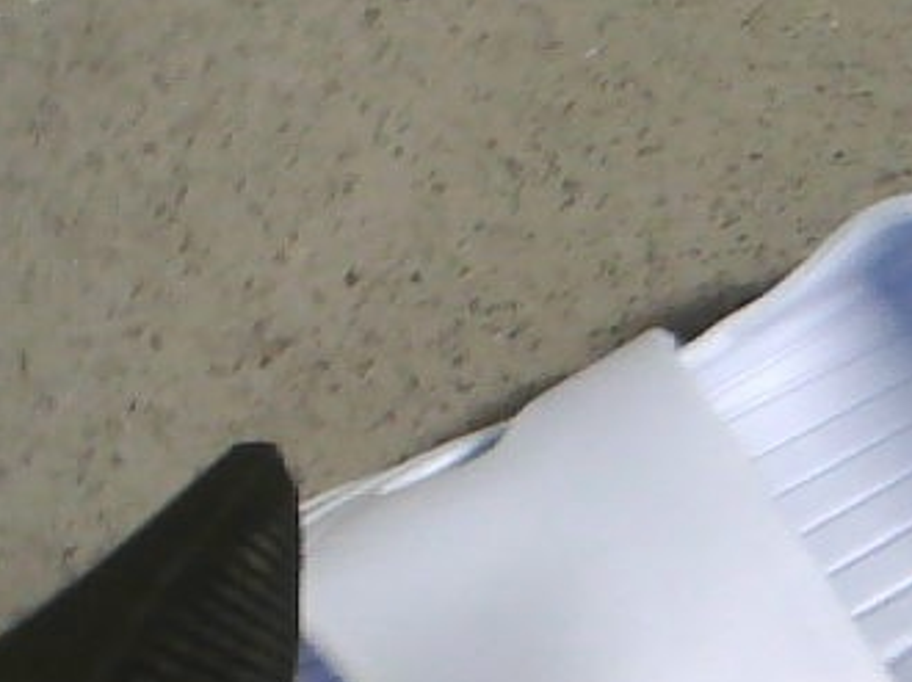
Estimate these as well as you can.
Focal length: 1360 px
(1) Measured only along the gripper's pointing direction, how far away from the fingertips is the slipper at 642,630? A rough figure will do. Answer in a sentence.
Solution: I'd say 75 millimetres.
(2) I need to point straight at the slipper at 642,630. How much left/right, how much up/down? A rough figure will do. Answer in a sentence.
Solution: Translate 0 millimetres to the left and 70 millimetres down.
